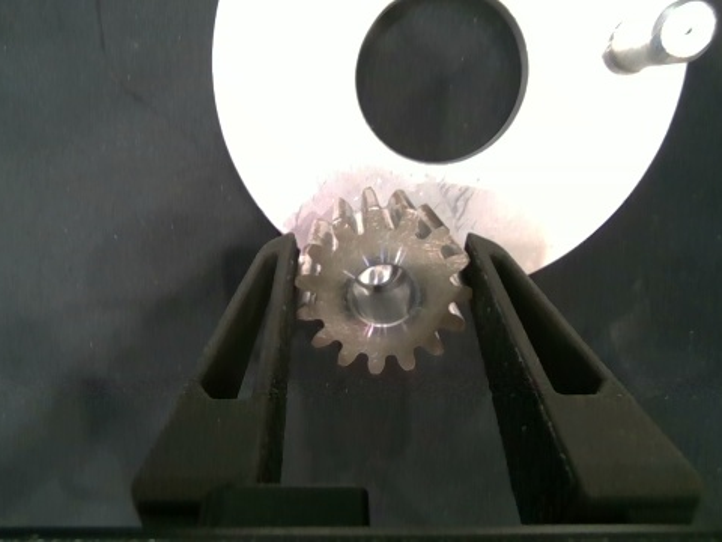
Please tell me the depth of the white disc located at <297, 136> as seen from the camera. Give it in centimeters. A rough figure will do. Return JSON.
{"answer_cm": 15}
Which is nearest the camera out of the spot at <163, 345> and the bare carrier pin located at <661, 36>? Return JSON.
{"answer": "bare carrier pin located at <661, 36>"}
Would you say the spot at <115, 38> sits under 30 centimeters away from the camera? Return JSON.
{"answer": true}
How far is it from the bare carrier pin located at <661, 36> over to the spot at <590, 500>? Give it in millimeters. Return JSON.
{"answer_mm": 105}
